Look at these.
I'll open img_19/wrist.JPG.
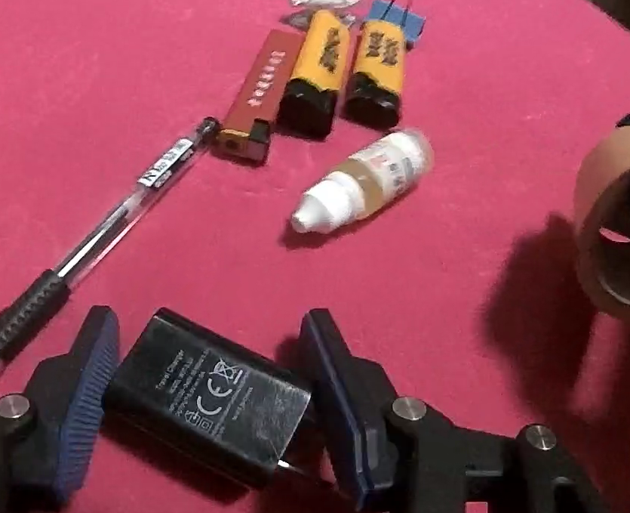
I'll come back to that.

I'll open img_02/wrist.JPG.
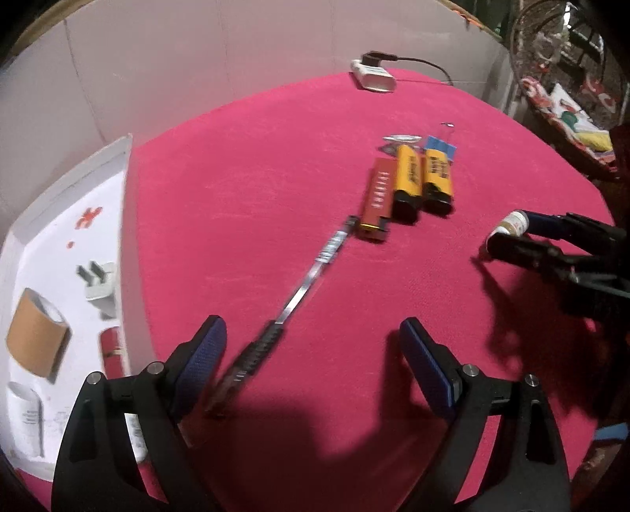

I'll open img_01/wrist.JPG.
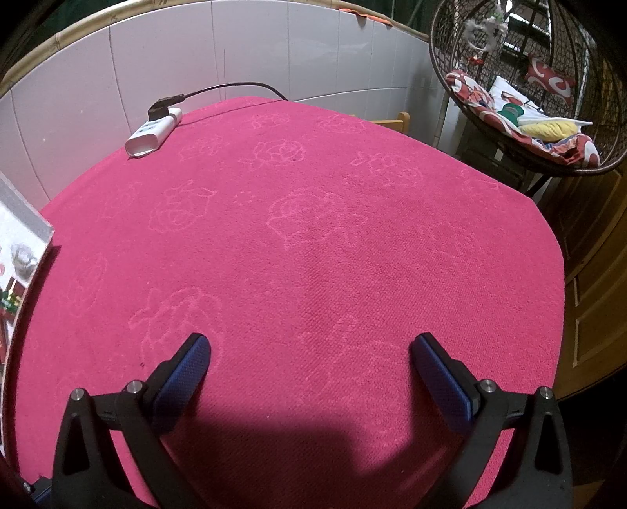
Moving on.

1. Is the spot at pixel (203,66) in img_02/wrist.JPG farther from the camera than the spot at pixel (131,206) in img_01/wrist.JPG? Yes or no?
yes
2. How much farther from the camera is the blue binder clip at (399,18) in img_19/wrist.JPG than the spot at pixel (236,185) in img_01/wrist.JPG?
0.050 m
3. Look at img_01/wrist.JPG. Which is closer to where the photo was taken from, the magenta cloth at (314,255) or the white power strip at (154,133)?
the magenta cloth
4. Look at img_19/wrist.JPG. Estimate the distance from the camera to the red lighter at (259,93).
approximately 0.172 m
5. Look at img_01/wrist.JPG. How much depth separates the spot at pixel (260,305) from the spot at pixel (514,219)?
approximately 0.045 m
